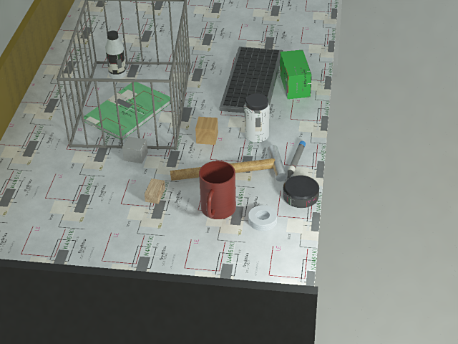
Let me know the depth of the surface at column 308, row 97. Use m. Format: JSON
=> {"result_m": 2.38}
How far apart, point to point, are the can at column 300, row 191 and the hammer at column 242, row 167, in m? Format: JSON
=> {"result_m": 0.17}
Do you think the mug at column 217, row 195 or the surface at column 245, row 49 is closer to the camera? Format: JSON
=> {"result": "mug at column 217, row 195"}
Camera distance of the surface at column 425, row 94, in m? Format: JSON
=> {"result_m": 3.41}
Range to the marker at column 295, row 158, in m? Format: JSON
=> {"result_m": 2.17}
Seen from the camera, which is farther off, the surface at column 423, row 184 or the hammer at column 242, row 167? Format: JSON
=> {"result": "surface at column 423, row 184"}
I want to know how far the surface at column 428, row 258 is from the camera. Use m. Format: JSON
=> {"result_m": 2.75}
